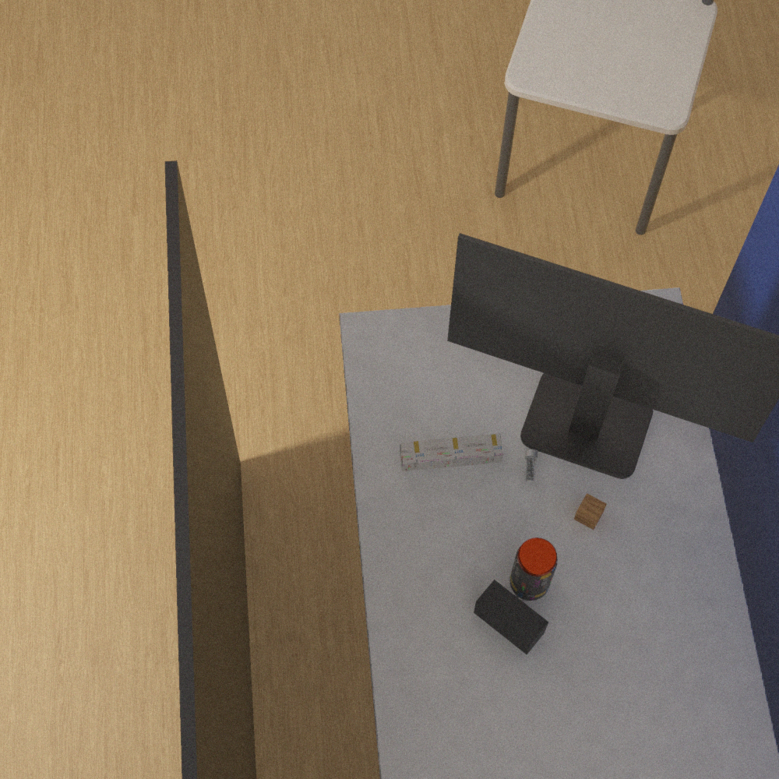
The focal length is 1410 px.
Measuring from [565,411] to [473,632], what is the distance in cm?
46.1

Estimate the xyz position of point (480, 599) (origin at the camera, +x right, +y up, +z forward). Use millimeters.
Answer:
(156, -360, 2421)

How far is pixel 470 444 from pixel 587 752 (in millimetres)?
581

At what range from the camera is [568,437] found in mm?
2621

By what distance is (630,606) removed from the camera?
8.167ft

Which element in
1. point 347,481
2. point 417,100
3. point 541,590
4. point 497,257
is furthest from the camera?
point 417,100

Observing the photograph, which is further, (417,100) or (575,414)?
(417,100)

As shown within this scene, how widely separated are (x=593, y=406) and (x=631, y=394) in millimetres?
73

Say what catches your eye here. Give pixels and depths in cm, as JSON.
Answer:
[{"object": "jar", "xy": [533, 569], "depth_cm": 236.8}]

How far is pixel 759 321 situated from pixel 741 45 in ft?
5.259

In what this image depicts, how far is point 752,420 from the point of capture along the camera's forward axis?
2400mm

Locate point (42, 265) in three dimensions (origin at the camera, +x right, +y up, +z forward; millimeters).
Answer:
(-887, 317, 3609)

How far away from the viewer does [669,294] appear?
2770mm

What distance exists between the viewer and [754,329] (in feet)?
7.110

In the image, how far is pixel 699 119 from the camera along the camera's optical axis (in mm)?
3836

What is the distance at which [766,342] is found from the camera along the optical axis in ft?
7.149

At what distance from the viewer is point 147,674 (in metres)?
3.145

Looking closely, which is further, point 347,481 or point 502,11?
point 502,11
